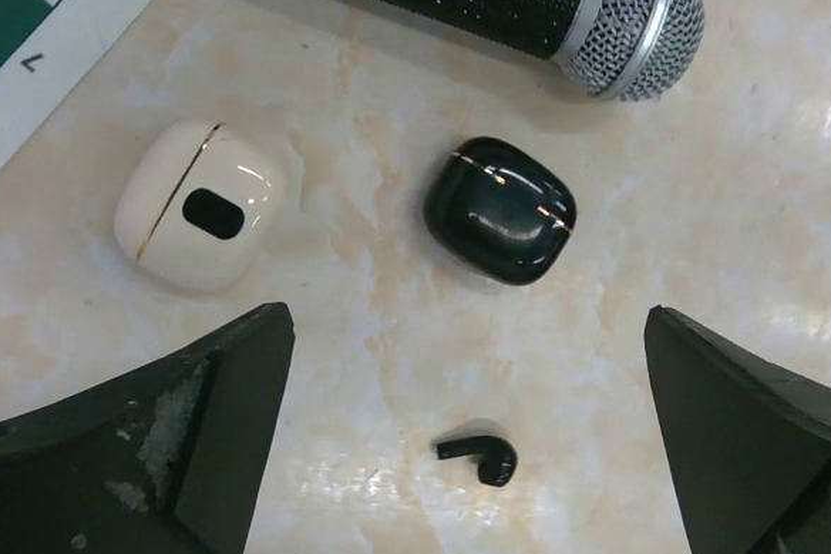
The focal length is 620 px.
Quick check: is the black earbud within 5 centimetres of the fingertips on the gripper, as the crow flies? True or false?
Answer:
false
is the black glittery microphone on the right of the claw? True or false?
Answer:
true
fingertips short of the black glittery microphone after moving the gripper 4 centimetres forward? True or false?
Answer:
true
